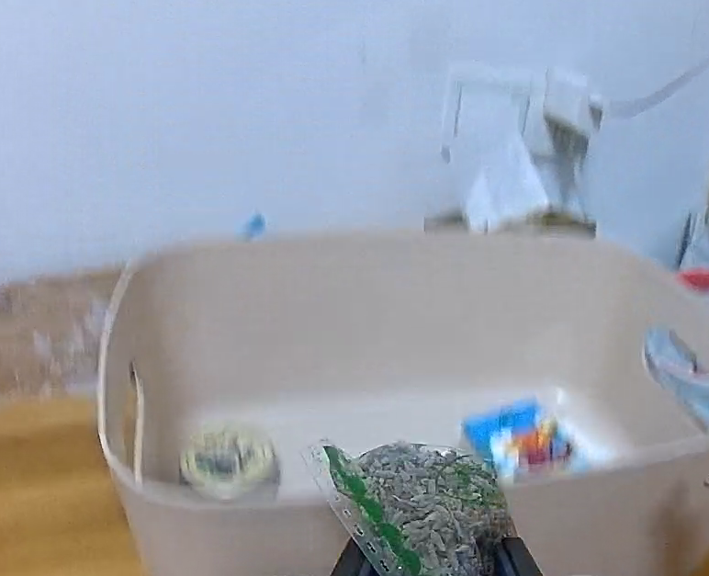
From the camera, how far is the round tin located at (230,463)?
35.9 cm.
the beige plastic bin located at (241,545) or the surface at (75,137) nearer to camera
The beige plastic bin located at (241,545).
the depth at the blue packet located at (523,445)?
34.1 cm.
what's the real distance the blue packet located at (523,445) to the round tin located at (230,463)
15.8 cm.
